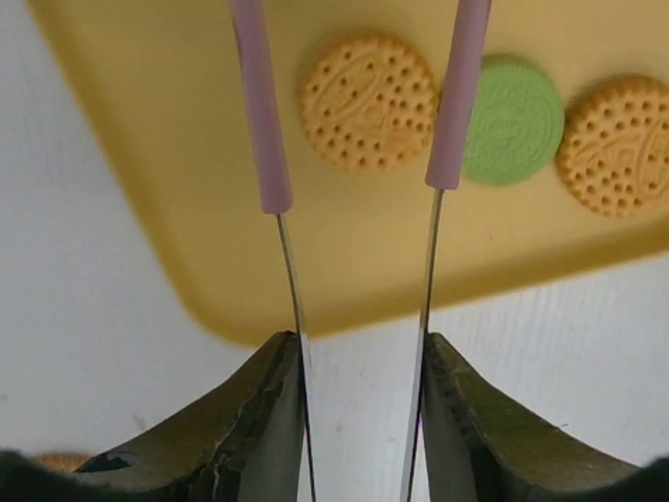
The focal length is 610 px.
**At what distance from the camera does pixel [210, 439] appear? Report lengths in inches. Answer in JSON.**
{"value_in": 3.2}

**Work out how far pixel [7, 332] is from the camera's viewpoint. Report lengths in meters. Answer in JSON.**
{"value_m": 0.291}

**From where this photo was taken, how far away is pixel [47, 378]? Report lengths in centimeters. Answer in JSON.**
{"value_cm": 30.1}

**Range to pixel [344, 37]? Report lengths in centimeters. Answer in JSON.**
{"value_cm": 21.5}

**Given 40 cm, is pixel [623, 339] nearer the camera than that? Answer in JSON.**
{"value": true}

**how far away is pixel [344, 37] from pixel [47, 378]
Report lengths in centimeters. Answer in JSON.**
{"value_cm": 21.5}

